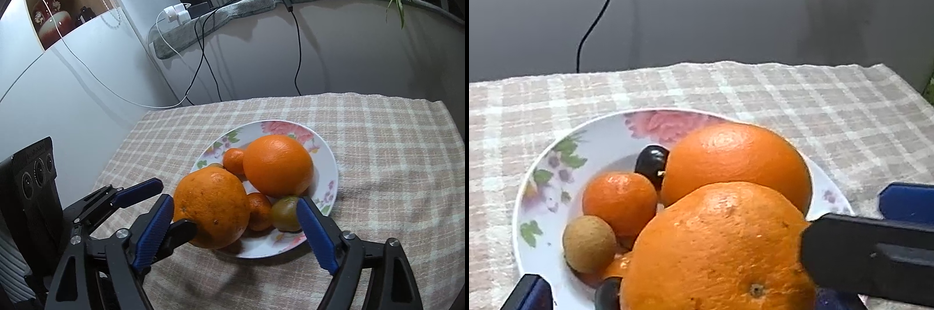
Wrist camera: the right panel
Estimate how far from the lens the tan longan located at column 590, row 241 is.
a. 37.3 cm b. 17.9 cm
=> b. 17.9 cm
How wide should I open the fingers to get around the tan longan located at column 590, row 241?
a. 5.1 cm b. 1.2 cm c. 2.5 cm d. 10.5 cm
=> c. 2.5 cm
